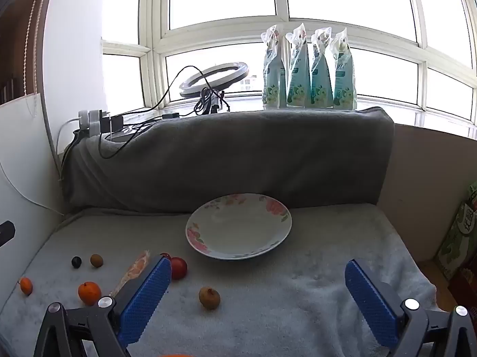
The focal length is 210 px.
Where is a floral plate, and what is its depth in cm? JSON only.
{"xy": [233, 227], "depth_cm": 37.7}
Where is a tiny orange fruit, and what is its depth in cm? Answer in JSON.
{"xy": [89, 292], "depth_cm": 21.7}
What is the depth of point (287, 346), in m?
0.186
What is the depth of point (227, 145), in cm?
36.2
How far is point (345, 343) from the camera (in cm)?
17.5
